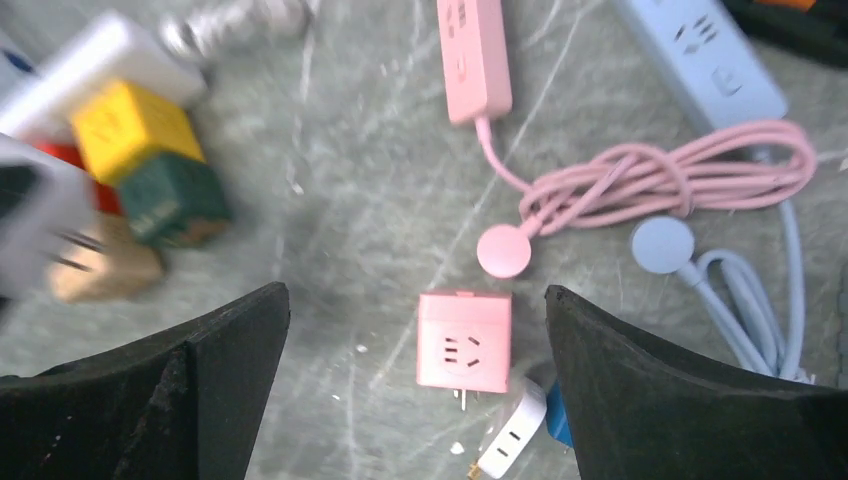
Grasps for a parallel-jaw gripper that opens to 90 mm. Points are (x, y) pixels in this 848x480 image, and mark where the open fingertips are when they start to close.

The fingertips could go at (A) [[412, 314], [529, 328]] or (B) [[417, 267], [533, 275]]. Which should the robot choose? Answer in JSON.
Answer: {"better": "A", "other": "slips"}

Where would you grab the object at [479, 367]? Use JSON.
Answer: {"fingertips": [[414, 328], [527, 338]]}

